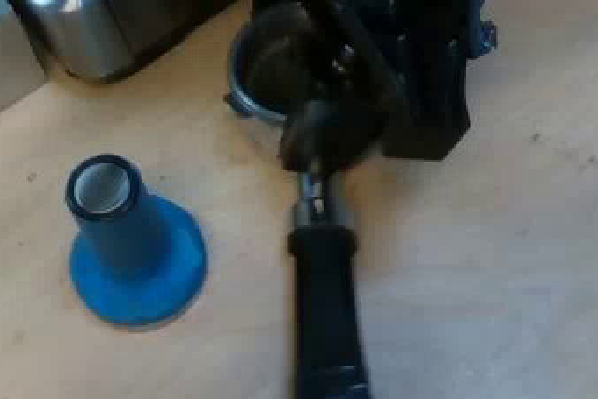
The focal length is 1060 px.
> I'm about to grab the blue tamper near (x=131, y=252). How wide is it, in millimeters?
46 mm
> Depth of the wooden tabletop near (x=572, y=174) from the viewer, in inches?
16.0 in
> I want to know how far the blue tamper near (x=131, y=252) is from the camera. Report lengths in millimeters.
357 mm
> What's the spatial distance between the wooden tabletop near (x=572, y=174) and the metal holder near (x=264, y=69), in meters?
0.124 m
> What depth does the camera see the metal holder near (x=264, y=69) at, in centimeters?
40.1 cm
